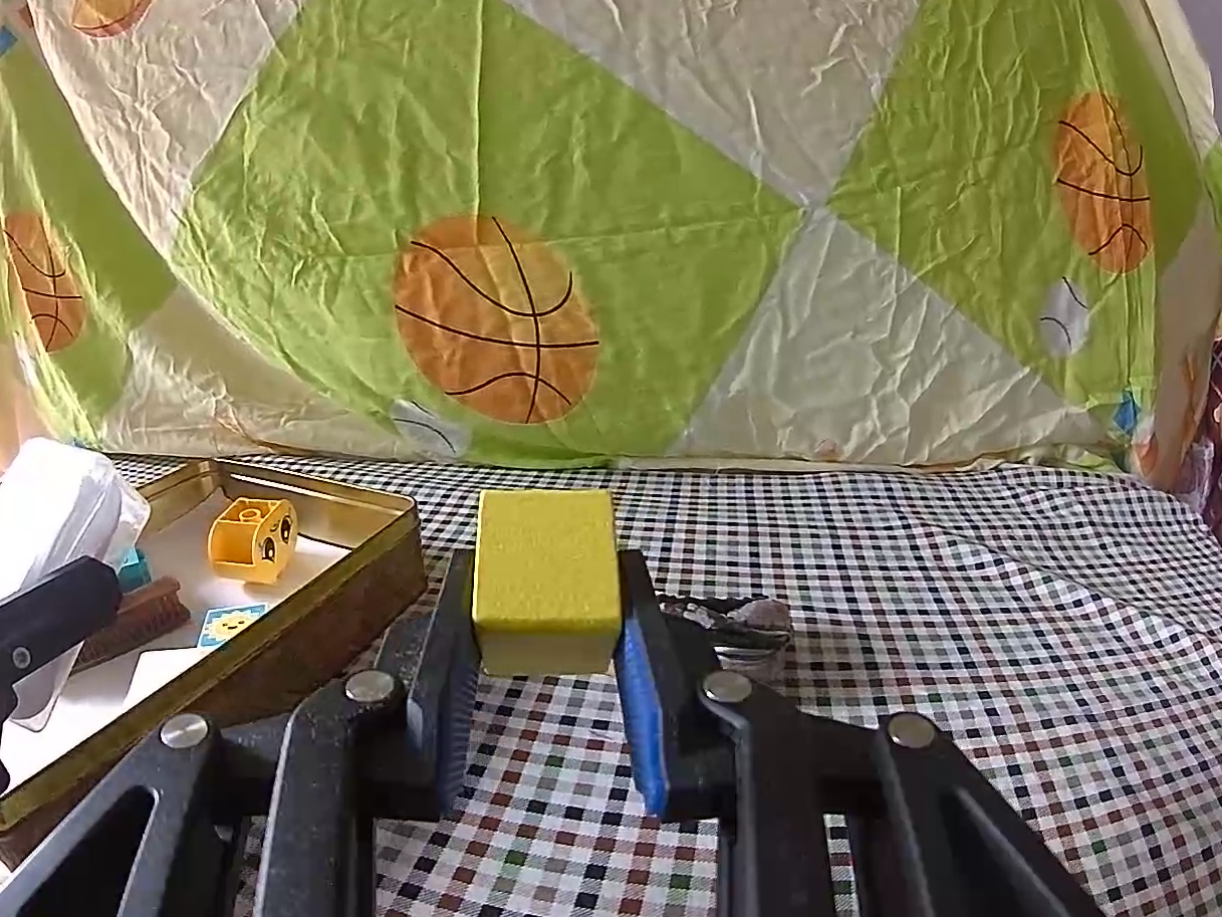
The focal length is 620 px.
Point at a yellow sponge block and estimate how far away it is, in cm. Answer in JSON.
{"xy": [547, 603], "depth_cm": 9.9}
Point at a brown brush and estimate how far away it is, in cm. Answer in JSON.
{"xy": [152, 607], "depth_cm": 26.3}
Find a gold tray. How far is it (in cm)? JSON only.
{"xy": [308, 639], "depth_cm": 23.7}
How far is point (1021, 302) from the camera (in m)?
0.39
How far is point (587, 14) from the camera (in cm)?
38.6
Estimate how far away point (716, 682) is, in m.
0.08
